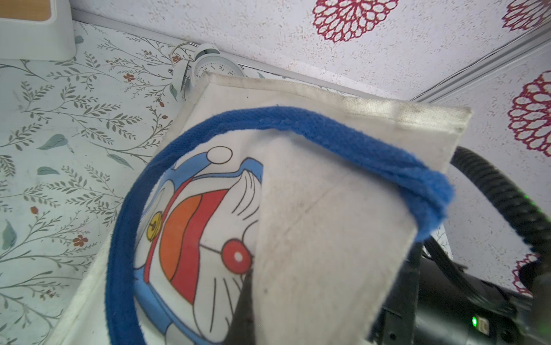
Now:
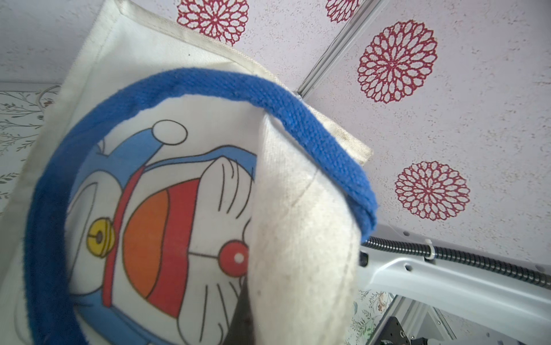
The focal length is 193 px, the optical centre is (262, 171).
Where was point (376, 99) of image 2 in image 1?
[531, 146]
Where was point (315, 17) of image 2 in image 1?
[484, 17]
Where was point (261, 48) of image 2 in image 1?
[392, 45]
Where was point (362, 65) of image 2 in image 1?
[525, 94]
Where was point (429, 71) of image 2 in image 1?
out of view
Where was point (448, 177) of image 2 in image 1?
out of view
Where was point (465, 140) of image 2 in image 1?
out of view
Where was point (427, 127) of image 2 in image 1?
out of view
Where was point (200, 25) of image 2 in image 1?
[339, 5]
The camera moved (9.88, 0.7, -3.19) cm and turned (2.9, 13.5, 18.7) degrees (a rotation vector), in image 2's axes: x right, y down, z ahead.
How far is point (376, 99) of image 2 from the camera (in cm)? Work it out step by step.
Match in image 1: (531, 146)
Lens distortion: small
Corrected for the turn = (531, 146) rotated by (-2.9, -13.5, -18.7) degrees = (413, 101)
Parallax in x = 413 − 376 = 37 px
Pixels from centre = 413 − 262 = 151 px
Depth = (focal length × move right − pixels from centre × move ahead) / parallax = (193 × 9.88 − 151 × (-3.19)) / 37 = (1906.84 − (-481.69)) / 37 = 2388.53 / 37 = 64.6 cm
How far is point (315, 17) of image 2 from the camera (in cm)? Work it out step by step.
Match in image 1: (484, 17)
Lens distortion: small, but non-square pixels can throw off triangulation
Depth ≈ 56.1 cm
